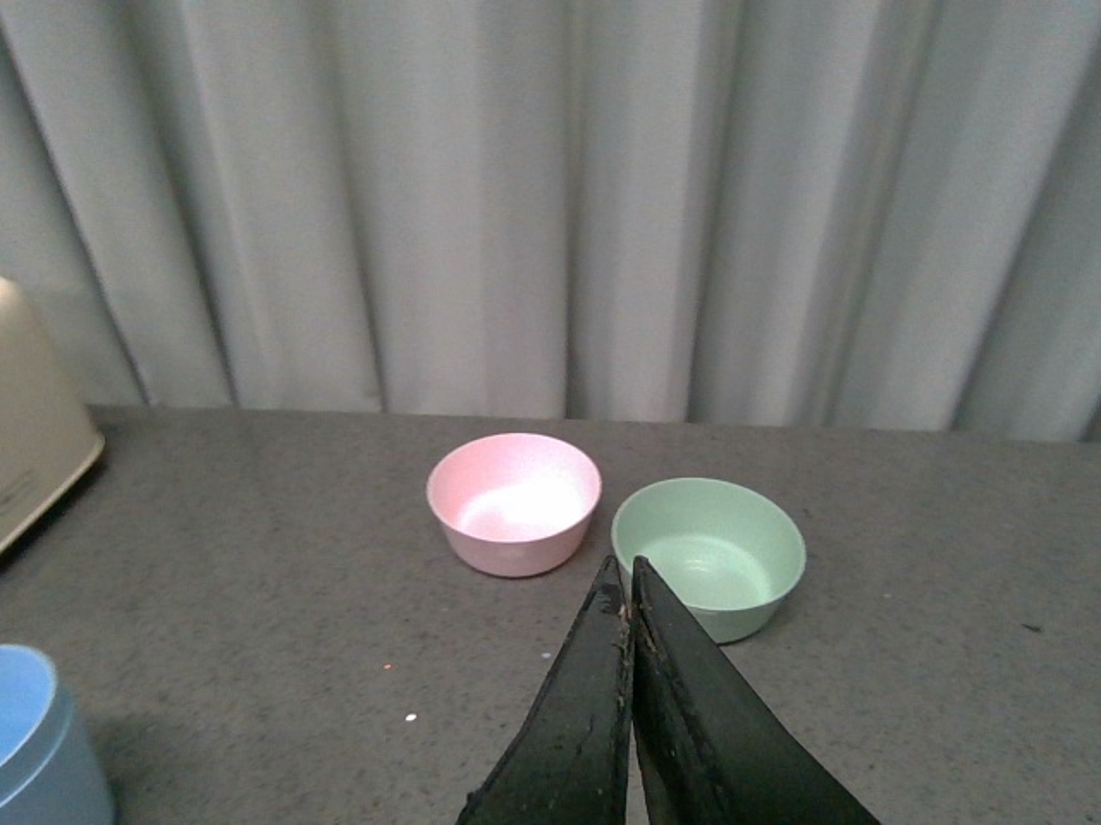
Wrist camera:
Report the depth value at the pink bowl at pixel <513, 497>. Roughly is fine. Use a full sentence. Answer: From the viewpoint of this photo, the pink bowl at pixel <513, 497> is 53 cm away.
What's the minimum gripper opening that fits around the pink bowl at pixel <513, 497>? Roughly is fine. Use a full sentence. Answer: The breadth of the pink bowl at pixel <513, 497> is about 11 cm.
